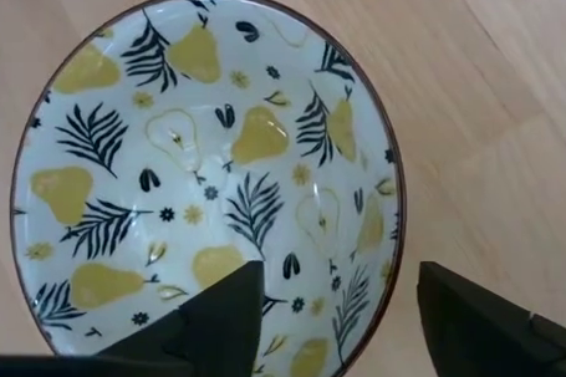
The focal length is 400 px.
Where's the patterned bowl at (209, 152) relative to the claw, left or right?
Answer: Left
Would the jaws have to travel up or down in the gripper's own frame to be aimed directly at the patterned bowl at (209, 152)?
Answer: Up
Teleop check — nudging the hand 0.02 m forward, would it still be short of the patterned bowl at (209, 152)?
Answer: Yes
